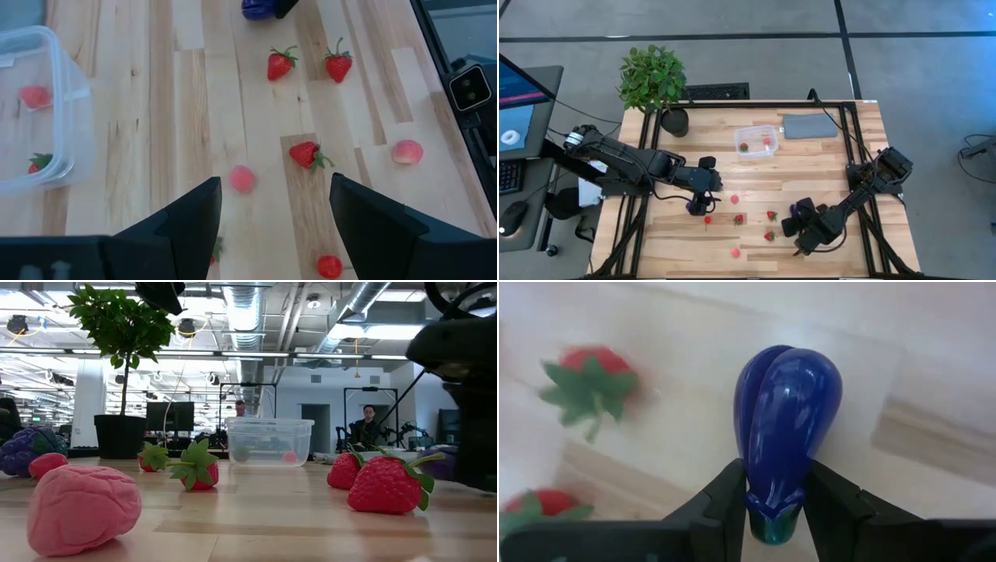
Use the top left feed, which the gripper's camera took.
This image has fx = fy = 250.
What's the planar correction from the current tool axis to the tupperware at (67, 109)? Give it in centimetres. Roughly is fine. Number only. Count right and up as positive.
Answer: [-20, 0]
